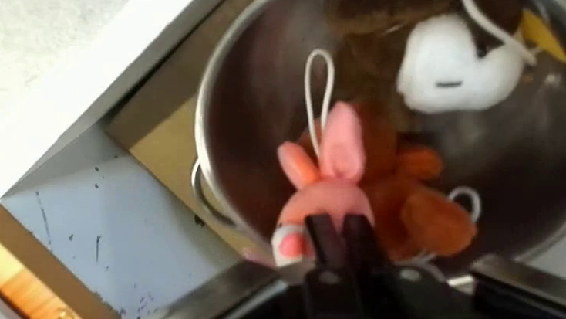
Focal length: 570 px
1. Estimate the camera's range to point (237, 167). I need it in millimeters. Just the number.
216
2. What is the depth value of point (197, 266) in millimeters? Just the number.
263
3. Seen from the camera, which is farther off, point (317, 285) or point (394, 4)?
point (394, 4)
4. Depth of point (158, 85) from the viewer in millimeters? Just the number.
245
5. Give me the direct distance from point (158, 85) to point (197, 266). I need it in millimeters. Just the number.
86
6. I want to know how far point (96, 240) is from the camera. I need it in millimeters. Just the number.
227
